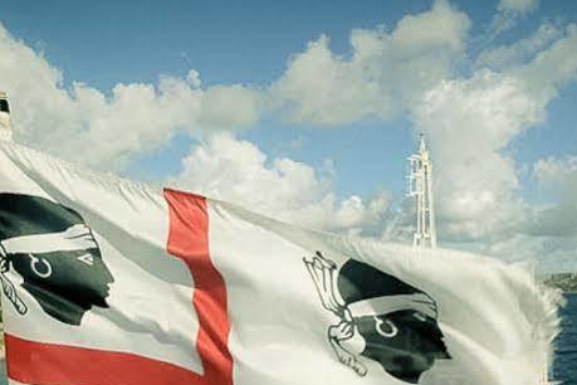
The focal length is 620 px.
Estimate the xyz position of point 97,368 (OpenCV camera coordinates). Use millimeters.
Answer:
(-912, 862, 3061)

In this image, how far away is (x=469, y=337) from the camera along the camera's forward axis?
2.57 meters

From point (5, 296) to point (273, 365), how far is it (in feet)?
4.36

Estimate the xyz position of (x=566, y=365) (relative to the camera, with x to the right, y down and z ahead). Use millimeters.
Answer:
(33607, 20918, 68974)

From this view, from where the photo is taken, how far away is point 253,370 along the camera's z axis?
287 centimetres

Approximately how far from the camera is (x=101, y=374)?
3057 mm

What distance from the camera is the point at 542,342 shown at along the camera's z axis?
7.99 feet

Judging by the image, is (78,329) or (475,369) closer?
(475,369)

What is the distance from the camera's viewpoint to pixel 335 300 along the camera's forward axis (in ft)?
9.20

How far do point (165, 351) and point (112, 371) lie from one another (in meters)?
0.27

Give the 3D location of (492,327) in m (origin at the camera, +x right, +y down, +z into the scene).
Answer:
(0.87, 0.58, 2.51)

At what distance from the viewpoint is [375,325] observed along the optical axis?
2.71 meters

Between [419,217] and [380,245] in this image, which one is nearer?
[380,245]

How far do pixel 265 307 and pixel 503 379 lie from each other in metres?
1.14

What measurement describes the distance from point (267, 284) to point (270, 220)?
306mm

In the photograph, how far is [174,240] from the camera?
306 centimetres

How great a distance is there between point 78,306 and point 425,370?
1.72 m

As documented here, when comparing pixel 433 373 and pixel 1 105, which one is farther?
pixel 1 105

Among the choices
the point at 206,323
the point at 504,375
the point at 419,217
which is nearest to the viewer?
the point at 504,375

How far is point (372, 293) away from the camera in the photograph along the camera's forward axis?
274 cm

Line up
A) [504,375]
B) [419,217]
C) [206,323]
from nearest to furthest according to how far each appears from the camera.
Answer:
1. [504,375]
2. [206,323]
3. [419,217]

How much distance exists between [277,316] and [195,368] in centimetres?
49

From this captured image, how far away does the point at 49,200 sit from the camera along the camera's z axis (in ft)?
10.5
